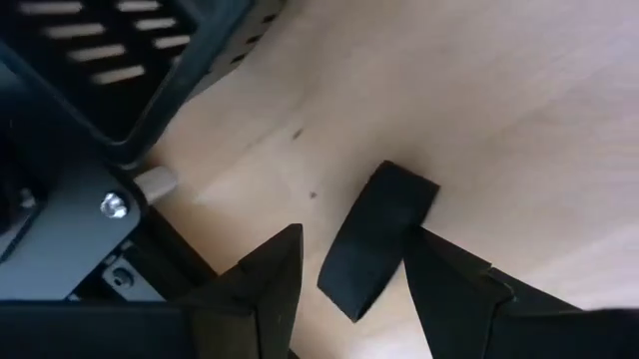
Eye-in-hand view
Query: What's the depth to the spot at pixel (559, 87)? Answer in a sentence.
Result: That's 91 mm.
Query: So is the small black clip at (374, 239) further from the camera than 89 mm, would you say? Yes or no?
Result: Yes
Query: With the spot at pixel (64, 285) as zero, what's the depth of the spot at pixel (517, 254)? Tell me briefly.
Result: Just about -28 mm.
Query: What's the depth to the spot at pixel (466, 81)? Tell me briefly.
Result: Estimated at 96 mm.
